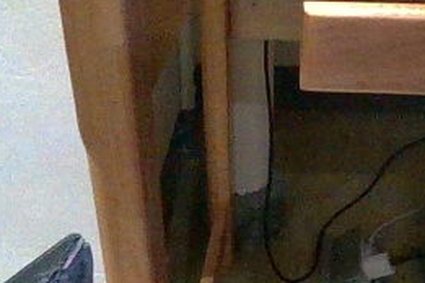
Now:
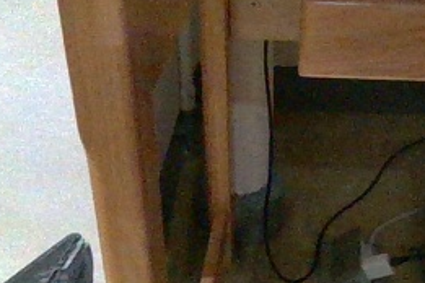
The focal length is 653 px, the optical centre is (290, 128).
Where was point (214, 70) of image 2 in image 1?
[213, 70]
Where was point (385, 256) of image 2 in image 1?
[384, 255]
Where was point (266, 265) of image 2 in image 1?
[265, 265]
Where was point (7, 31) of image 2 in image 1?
[7, 30]
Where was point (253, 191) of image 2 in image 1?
[253, 190]
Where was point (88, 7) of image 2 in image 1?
[89, 6]
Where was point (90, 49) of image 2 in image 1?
[91, 48]
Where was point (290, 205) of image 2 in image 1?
[290, 205]
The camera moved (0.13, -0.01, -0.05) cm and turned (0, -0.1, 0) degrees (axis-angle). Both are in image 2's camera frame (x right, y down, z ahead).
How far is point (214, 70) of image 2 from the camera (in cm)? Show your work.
Same point in image 1: (213, 70)
Lens distortion: small
With the camera's turn undone = (213, 70) rotated by (0, 0.1, 0) degrees = (214, 70)
Disparity in x = 214 - 214 = 0 px, too small to triangulate
Depth ≈ 88.5 cm
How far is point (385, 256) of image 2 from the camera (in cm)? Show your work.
Same point in image 1: (384, 255)
Lens distortion: small
With the camera's turn undone = (384, 255) rotated by (0, 0.1, 0) degrees = (385, 255)
Disparity in y = 255 - 256 = -1 px, too small to triangulate
Depth ≈ 108.1 cm
